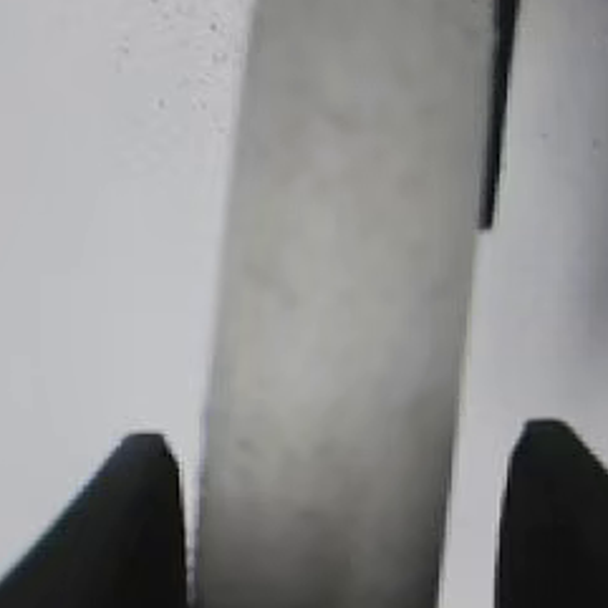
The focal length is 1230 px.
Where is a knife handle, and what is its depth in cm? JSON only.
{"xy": [341, 319], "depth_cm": 8.6}
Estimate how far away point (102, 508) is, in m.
0.099
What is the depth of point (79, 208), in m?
0.237
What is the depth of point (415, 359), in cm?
8.7
